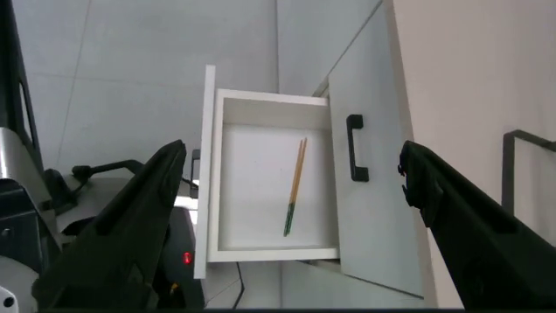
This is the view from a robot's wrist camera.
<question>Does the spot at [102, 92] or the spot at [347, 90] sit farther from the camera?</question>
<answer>The spot at [102, 92].</answer>
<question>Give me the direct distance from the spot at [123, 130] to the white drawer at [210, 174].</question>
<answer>About 68.3cm.</answer>
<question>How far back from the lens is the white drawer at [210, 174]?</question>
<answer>About 50.4cm.</answer>
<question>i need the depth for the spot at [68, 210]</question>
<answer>About 68.1cm.</answer>
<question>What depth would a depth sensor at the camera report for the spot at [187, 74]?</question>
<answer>About 109.2cm.</answer>
